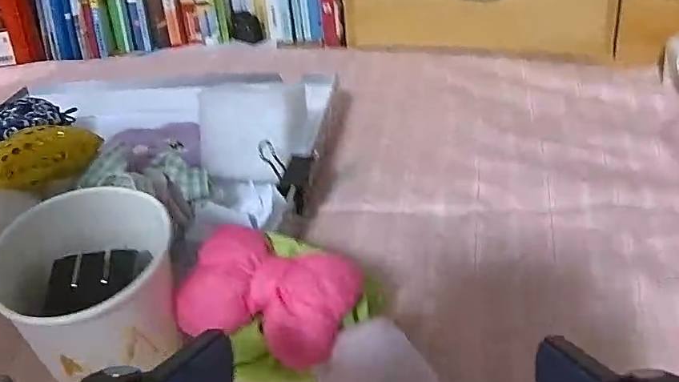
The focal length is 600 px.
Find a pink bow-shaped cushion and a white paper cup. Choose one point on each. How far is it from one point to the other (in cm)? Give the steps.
Pink bow-shaped cushion: pixel (306, 295), depth ≈ 20.6 cm
White paper cup: pixel (132, 327), depth ≈ 18.6 cm
Difference across the image ≈ 5.9 cm
Depth difference = 20.6 − 18.6 = 2.0 cm
Distance = √(difference across the image² + depth difference²) = √(5.9² + 2.0²) = 6.2 cm
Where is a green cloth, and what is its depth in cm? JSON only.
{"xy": [257, 367], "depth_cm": 23.6}
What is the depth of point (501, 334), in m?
0.27
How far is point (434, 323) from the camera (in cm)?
27.4
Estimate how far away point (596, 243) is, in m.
0.31
